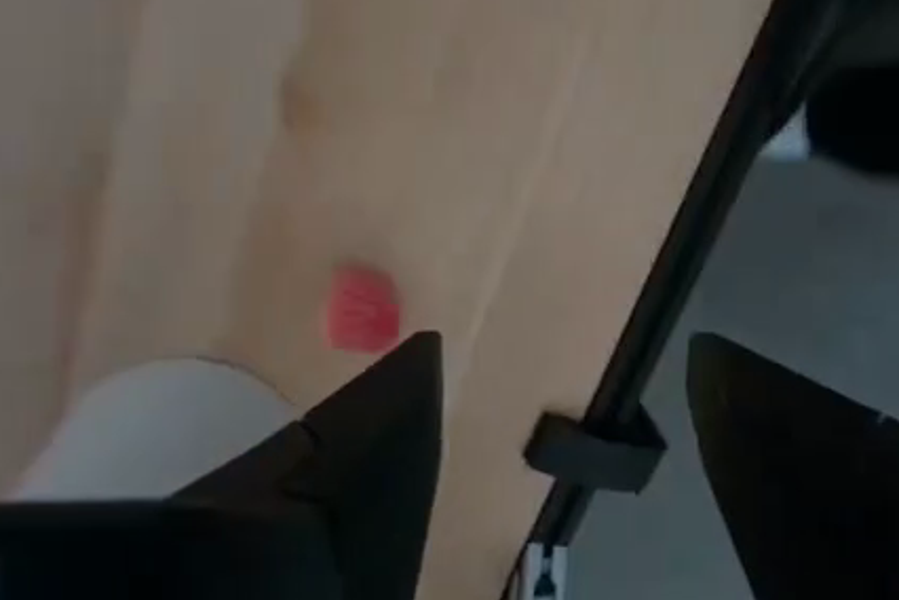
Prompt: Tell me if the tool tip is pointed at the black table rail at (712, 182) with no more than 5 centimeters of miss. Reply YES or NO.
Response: NO

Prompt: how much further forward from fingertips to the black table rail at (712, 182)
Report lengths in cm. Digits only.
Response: 16.2

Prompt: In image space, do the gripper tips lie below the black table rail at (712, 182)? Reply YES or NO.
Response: YES

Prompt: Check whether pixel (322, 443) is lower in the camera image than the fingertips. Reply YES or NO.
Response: YES

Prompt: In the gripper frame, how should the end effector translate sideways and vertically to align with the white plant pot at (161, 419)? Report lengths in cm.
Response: 12.1 to the left and 7.0 down

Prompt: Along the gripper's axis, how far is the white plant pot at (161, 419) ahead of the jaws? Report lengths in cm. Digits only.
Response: 9.0

